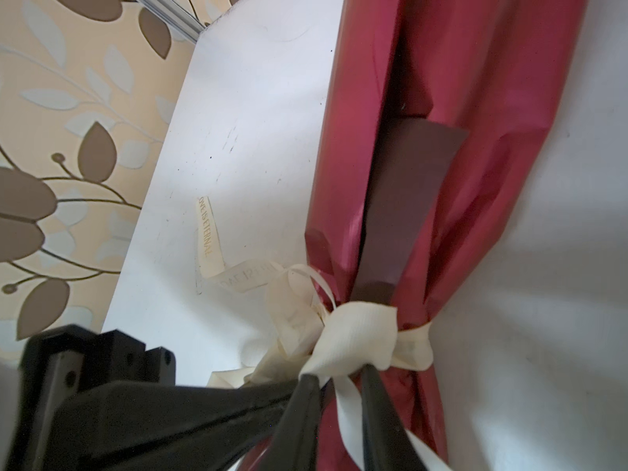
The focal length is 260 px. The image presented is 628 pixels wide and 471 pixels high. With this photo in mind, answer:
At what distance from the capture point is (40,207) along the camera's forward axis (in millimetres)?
538

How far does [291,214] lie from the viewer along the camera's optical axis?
0.24 metres

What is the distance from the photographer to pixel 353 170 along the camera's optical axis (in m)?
0.11

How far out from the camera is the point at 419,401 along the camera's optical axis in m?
0.12

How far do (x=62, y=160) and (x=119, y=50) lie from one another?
9.27 inches

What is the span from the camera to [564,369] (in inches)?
3.81

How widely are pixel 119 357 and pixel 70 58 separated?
0.65 meters

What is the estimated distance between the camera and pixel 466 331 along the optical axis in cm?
12.3

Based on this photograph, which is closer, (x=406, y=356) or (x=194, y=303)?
(x=406, y=356)

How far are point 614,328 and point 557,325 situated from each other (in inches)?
0.67

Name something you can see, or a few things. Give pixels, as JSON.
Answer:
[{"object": "cream ribbon", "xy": [353, 338]}]

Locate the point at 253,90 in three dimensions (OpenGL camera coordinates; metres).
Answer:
(-0.078, 0.179, -0.351)

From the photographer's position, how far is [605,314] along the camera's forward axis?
91 mm

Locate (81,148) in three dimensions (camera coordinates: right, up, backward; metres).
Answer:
(-0.453, 0.161, -0.561)

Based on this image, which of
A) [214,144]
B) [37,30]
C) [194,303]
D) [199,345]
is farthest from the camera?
[37,30]

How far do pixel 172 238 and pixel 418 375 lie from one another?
40.2cm

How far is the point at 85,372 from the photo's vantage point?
131 mm

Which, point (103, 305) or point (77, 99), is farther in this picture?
point (103, 305)
